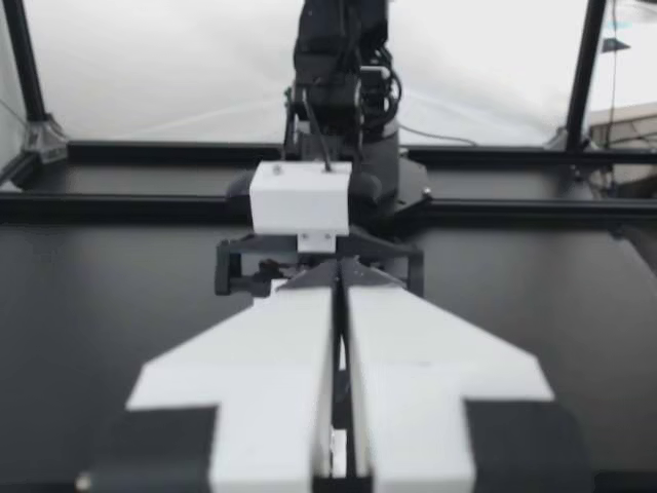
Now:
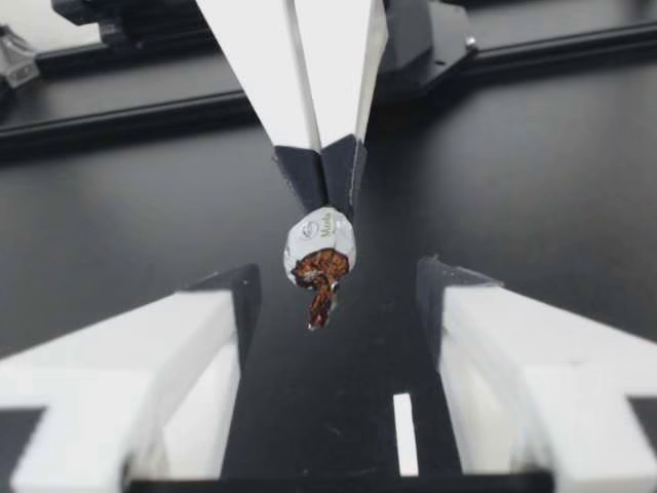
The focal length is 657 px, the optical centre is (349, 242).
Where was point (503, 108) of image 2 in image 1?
[447, 244]
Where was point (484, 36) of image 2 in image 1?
[437, 189]
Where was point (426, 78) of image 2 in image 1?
[390, 211]
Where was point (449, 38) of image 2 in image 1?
[410, 186]
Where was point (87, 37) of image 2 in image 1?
[115, 134]
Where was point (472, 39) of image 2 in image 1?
[428, 189]
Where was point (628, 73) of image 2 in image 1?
[544, 234]
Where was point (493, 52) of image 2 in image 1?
[444, 202]
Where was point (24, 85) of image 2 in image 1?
[52, 163]
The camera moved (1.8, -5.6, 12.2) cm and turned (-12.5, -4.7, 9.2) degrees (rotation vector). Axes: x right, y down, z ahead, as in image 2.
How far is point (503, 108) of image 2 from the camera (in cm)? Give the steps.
In image 1: (447, 244)
Lens distortion: small
Without the rotation = (447, 244) rotated by (12.5, 4.7, -9.2) degrees = (493, 77)
Shift in y = 77 - 108 = -31 px
Pixels from centre = 77 - 242 = -165 px
Depth = (focal length · move down - pixels from centre · move ahead) / shift = (657 · (-5.6) - (-165) · 12.2) / (-31) = (-3679.2 - (-2013)) / (-31) = -1666.2 / (-31) = 53.7 cm
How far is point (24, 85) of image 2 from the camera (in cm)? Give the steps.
In image 1: (52, 163)
Lens distortion: small
Without the rotation = (52, 163) rotated by (12.5, 4.7, -9.2) degrees = (83, 63)
Shift in x = 83 - 24 = 59 px
Pixels from centre = 83 - 349 = -266 px
Depth = (focal length · move right - pixels from centre · move ahead) / shift = (657 · 1.8 - (-266) · 12.2) / 59 = (1182.6 - (-3245.2)) / 59 = 4427.8 / 59 = 75.0 cm
